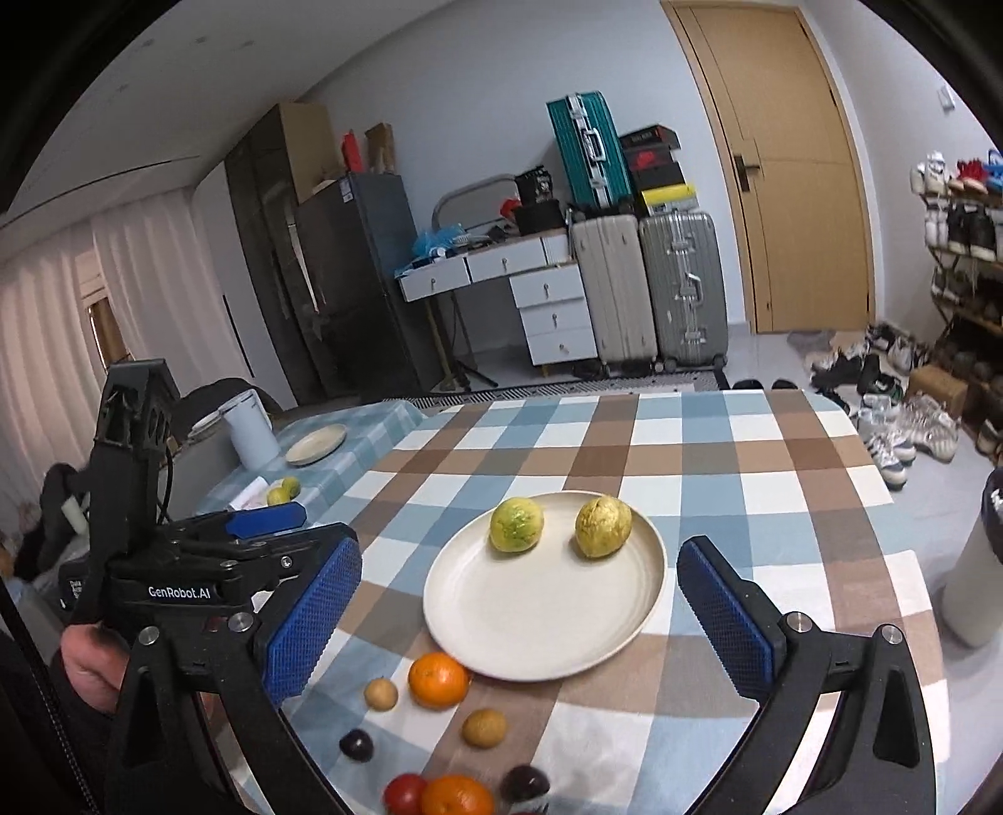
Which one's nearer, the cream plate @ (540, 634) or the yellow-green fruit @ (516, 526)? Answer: The cream plate
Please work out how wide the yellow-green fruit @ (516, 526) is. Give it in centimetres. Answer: About 4.9 centimetres
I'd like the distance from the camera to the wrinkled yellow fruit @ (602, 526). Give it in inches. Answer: About 11.8 inches
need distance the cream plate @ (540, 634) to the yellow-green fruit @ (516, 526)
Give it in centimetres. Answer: About 10.0 centimetres
